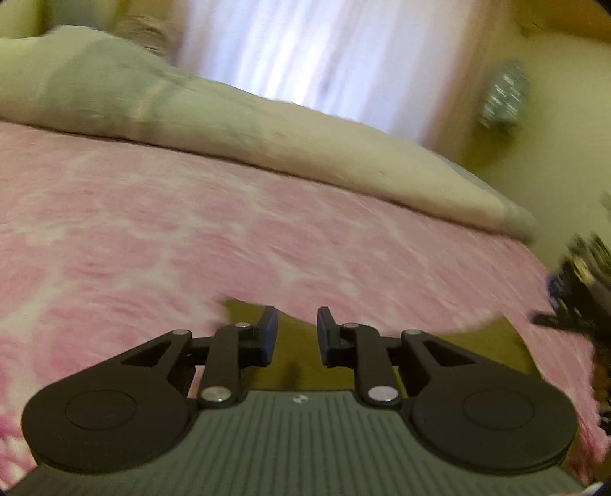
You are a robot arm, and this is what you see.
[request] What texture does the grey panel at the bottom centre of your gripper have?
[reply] Fine parallel ridges
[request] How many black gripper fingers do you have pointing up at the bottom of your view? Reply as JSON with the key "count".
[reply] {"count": 2}
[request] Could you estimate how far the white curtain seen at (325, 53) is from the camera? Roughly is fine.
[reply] 1.4 m.
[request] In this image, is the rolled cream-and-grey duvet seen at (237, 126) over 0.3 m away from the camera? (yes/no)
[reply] Yes.
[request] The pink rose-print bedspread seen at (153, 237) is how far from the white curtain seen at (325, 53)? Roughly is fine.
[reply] 1.6 m.
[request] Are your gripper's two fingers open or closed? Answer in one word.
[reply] Open
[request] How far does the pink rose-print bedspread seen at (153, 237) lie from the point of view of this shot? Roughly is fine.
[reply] 0.3 m.
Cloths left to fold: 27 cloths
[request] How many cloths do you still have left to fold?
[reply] 27 cloths
